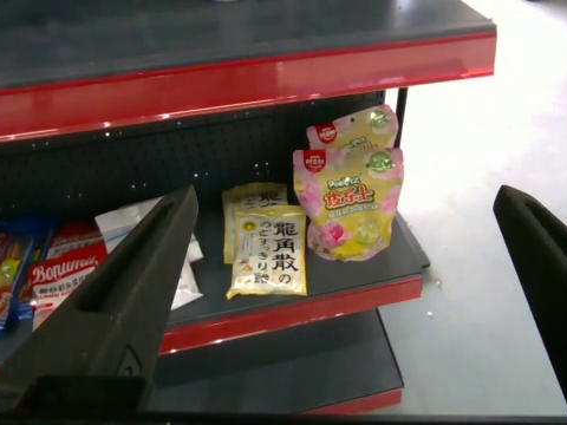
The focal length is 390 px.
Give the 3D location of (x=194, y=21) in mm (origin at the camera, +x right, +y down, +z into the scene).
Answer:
(-87, -190, 398)

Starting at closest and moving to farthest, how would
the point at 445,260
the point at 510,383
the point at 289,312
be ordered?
the point at 289,312 → the point at 510,383 → the point at 445,260

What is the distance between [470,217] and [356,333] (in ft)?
2.69

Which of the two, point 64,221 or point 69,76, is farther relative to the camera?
point 64,221

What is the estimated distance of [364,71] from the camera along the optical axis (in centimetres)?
34.6

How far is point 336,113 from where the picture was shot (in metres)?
0.78

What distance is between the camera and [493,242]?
4.778 ft

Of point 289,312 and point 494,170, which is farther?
point 494,170

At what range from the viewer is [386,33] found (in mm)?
342

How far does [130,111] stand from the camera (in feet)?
1.09

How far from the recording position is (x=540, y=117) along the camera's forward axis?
1.92m

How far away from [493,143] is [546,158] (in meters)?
0.25

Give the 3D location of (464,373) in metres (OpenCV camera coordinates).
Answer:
(0.551, 0.488, 1.140)

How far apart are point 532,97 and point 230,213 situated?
2.01m

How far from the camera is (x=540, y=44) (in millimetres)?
2371

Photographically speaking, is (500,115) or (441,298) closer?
(441,298)

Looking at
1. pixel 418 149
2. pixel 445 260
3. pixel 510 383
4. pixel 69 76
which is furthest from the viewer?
pixel 418 149

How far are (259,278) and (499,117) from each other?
1813 millimetres

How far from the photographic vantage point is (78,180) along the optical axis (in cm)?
77.4

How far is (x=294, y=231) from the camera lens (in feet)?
2.39

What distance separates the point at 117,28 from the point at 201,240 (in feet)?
1.40

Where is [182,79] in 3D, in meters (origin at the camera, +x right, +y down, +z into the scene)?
(-0.081, -0.109, 0.330)

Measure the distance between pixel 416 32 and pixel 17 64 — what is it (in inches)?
13.59
